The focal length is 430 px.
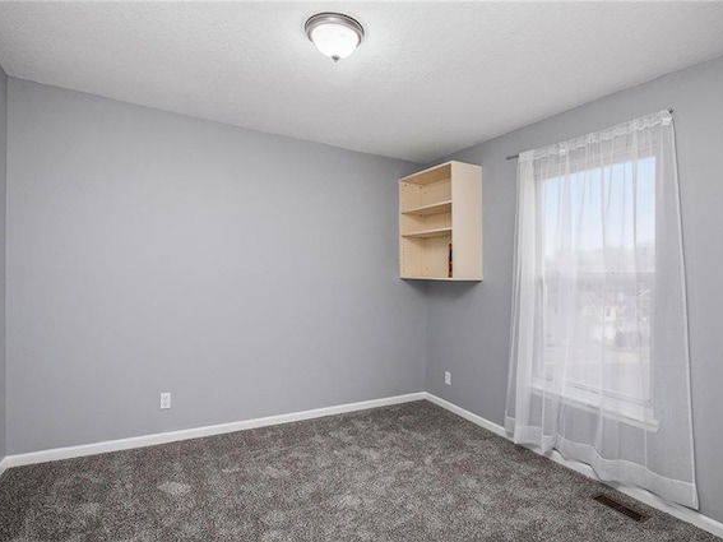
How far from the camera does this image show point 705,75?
7.57 feet

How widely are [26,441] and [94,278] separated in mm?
1127

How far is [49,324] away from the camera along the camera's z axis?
282 cm

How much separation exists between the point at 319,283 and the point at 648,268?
2.50 m

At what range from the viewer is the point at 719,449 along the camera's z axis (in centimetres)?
221

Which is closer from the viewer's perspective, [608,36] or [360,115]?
[608,36]

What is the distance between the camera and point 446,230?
147 inches

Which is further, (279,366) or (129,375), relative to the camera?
(279,366)

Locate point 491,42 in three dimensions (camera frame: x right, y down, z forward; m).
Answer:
(0.67, -1.18, 2.21)

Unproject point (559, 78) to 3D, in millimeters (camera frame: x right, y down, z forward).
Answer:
(1193, -1163, 2576)

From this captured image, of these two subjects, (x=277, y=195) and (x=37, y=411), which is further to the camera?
(x=277, y=195)

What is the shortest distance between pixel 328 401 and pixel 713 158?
3280 mm

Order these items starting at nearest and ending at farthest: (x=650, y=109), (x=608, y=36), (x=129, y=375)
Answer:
(x=608, y=36) → (x=650, y=109) → (x=129, y=375)

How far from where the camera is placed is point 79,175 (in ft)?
9.56

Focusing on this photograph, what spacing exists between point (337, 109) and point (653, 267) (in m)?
2.29

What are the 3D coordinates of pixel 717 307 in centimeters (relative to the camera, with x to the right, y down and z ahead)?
(187, 19, 225)

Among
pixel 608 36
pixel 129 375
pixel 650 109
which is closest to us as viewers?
pixel 608 36

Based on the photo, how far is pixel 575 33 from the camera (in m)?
2.11

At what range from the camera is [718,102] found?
88.6 inches

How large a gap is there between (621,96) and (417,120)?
1359 mm

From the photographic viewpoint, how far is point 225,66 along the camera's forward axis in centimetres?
249

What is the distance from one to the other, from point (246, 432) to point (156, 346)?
39.2 inches

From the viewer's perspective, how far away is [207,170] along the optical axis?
3.37 m
